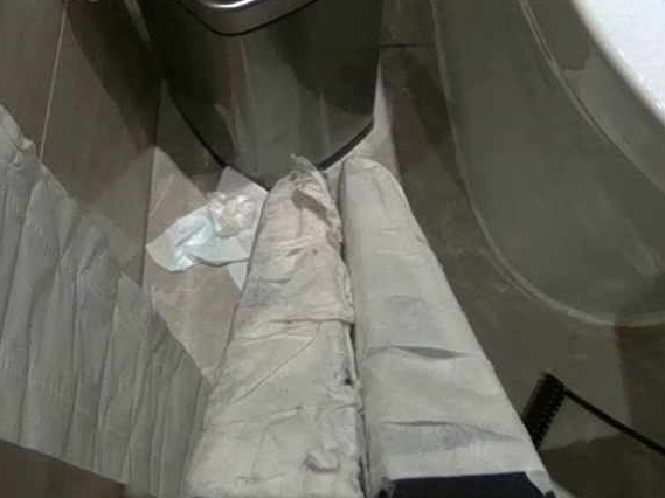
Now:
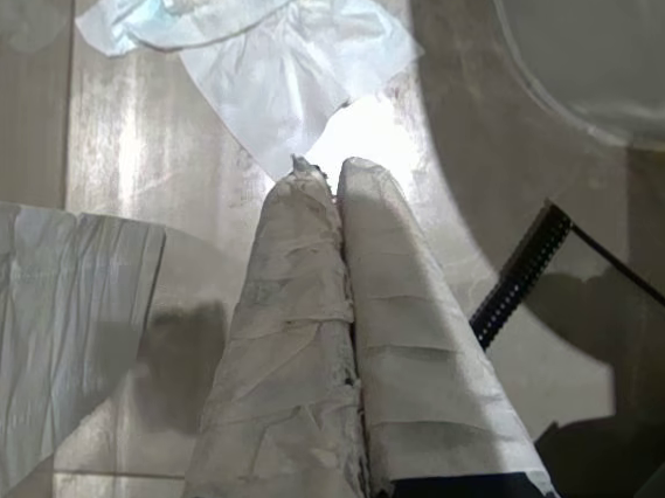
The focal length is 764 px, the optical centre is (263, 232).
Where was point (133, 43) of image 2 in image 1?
[191, 261]
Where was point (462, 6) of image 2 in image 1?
[452, 223]
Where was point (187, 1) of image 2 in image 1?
[233, 226]
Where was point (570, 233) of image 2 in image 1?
[567, 398]
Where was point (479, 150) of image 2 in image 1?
[478, 332]
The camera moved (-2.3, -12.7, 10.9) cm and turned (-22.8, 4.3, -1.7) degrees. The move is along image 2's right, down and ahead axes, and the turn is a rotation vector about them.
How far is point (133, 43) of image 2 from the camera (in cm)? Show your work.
Match in image 1: (191, 261)
Lens distortion: small
Corrected for the turn = (191, 261) rotated by (22.8, -4.3, 1.7) degrees = (129, -60)
Disparity in y = -60 - 43 = -103 px
Pixels from centre = -60 - 232 = -292 px
Depth = (focal length * move down - pixels from centre * move ahead) / disparity = (764 * (-12.7) - (-292) * 10.9) / (-103) = (-9702.8 - (-3182.8)) / (-103) = -6520 / (-103) = 63.3 cm
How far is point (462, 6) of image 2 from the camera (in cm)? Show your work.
Match in image 1: (452, 223)
Lens distortion: small
Corrected for the turn = (452, 223) rotated by (22.8, -4.3, 1.7) degrees = (410, -92)
Disparity in y = -92 - 6 = -98 px
Pixels from centre = -92 - 232 = -324 px
Depth = (focal length * move down - pixels from centre * move ahead) / disparity = (764 * (-12.7) - (-324) * 10.9) / (-98) = (-9702.8 - (-3531.6)) / (-98) = -6171.2 / (-98) = 63.0 cm
